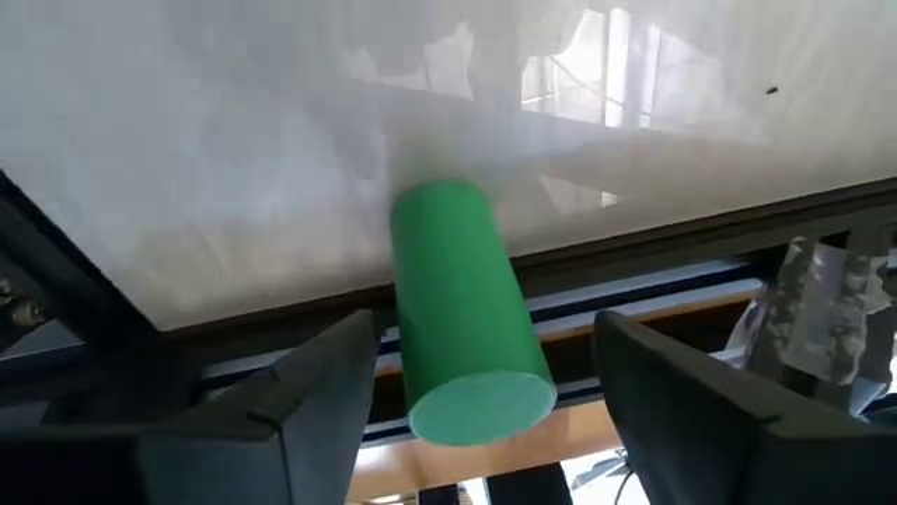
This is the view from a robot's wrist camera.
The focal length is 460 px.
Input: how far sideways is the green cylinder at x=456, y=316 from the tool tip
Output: Left: 0.9cm.
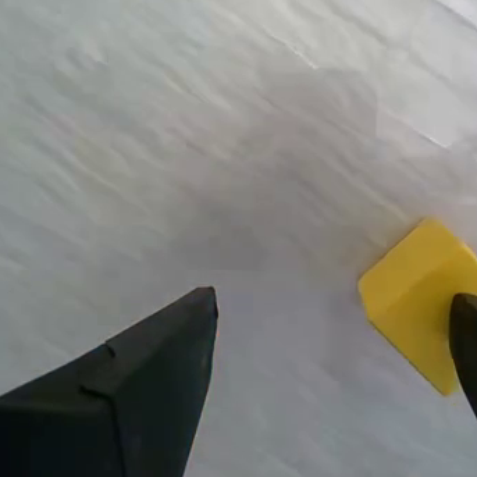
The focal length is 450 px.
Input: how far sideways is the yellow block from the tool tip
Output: Right: 2.2cm.
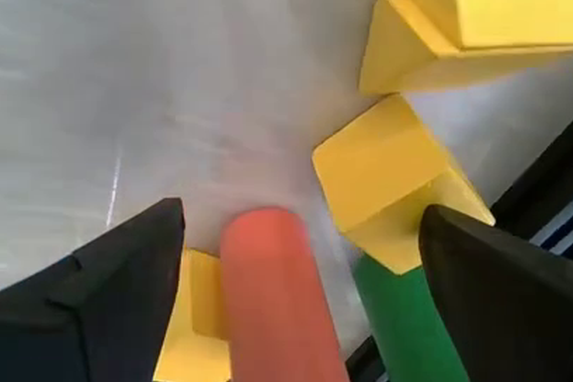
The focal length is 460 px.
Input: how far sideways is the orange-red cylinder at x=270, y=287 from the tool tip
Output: Left: 0.9cm.
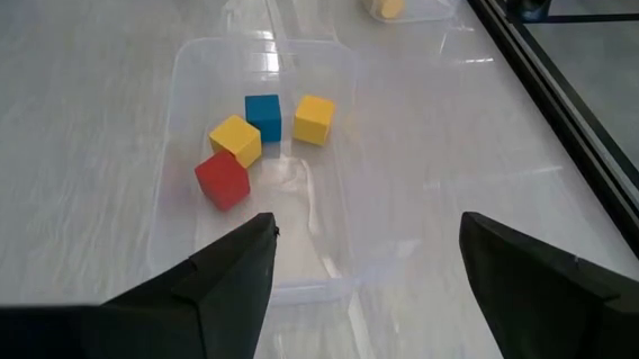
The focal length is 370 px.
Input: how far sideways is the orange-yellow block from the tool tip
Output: Left: 2.8cm.
